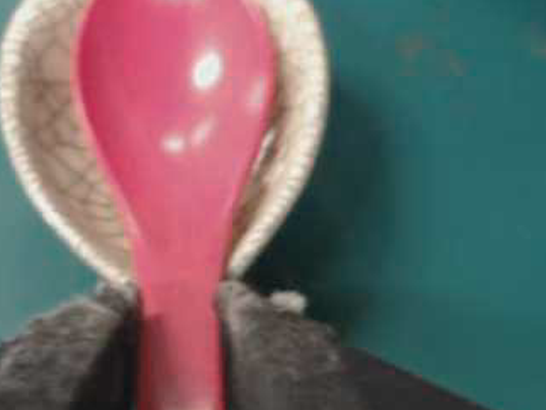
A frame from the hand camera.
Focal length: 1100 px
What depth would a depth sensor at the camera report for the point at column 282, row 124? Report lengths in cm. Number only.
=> 20.9
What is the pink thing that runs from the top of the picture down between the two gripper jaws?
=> It is a spoon.
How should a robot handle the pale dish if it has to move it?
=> It should grip the rim gently and keep the dish level, since it could chip or break if dropped.
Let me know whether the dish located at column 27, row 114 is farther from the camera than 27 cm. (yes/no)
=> No
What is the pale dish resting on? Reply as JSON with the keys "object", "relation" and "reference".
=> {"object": "pale dish", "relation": "on", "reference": "teal surface"}
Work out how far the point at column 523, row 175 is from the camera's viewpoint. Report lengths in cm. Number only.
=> 23.2
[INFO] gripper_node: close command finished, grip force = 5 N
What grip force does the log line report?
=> The log reports a grip force of 5 N.
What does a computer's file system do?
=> It organises how files are stored on a drive so that they can be found and read again.
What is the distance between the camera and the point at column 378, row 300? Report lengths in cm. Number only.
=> 21.2
